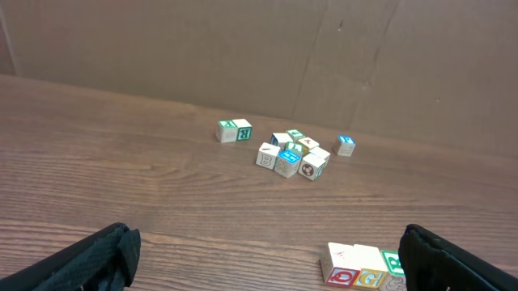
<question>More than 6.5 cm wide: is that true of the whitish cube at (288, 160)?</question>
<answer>Nope.</answer>
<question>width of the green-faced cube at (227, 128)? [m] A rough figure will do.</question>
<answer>0.04</answer>
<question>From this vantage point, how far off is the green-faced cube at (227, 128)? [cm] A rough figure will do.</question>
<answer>48</answer>
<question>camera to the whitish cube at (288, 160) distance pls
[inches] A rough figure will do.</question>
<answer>16</answer>
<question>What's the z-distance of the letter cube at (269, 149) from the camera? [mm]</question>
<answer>435</answer>
